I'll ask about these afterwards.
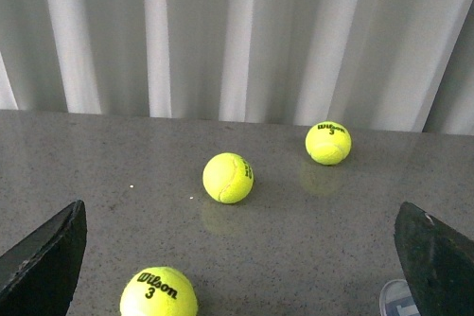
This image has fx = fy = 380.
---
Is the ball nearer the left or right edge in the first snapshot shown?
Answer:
Left
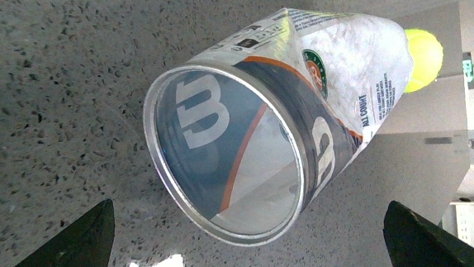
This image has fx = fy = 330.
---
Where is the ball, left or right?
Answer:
Right
